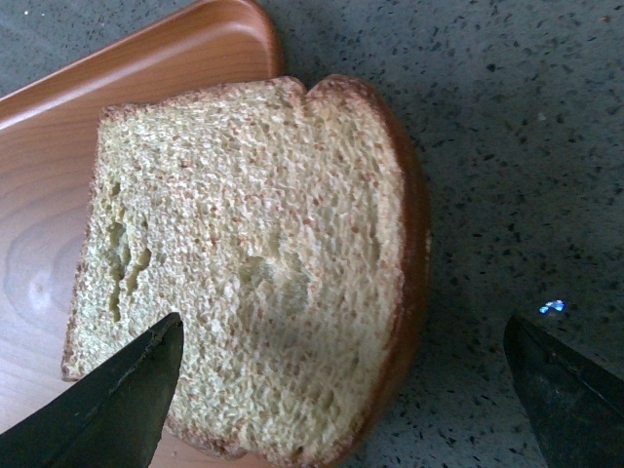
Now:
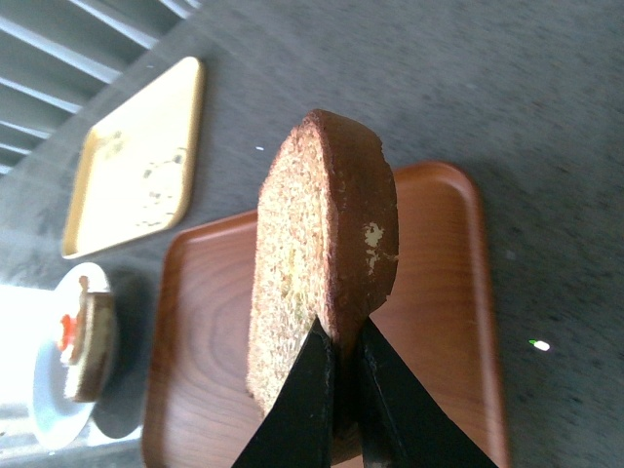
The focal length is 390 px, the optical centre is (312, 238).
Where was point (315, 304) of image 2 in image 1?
moved
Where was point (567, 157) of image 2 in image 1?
out of view
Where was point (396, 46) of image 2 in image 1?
out of view
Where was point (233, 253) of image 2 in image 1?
out of view
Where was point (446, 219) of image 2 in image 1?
hidden
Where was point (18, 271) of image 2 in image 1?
out of view
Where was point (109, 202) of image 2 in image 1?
out of view
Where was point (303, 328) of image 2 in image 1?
moved
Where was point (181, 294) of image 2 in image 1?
out of view
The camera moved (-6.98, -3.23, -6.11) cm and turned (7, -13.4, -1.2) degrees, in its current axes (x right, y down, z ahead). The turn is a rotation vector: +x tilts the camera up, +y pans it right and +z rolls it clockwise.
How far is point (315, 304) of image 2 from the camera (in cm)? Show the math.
Match in image 1: it moved, so can't triangulate
Depth by eye ≈ 9.3 cm
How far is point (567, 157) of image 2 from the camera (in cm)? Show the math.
Match in image 1: out of view, so can't triangulate
Depth by eye ≈ 19.9 cm
